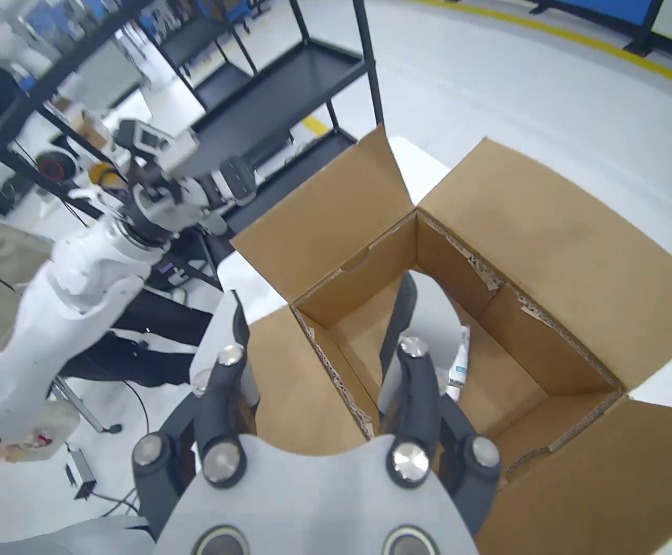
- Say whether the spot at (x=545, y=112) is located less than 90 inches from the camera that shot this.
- yes
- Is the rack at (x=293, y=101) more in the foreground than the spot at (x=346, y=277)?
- no
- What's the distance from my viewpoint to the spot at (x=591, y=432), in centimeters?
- approximately 21.2 centimeters
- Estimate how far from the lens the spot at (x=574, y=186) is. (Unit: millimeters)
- approximately 260 millimeters
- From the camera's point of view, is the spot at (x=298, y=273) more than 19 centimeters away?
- yes
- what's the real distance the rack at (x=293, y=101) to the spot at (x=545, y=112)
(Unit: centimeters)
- approximately 149.5 centimeters
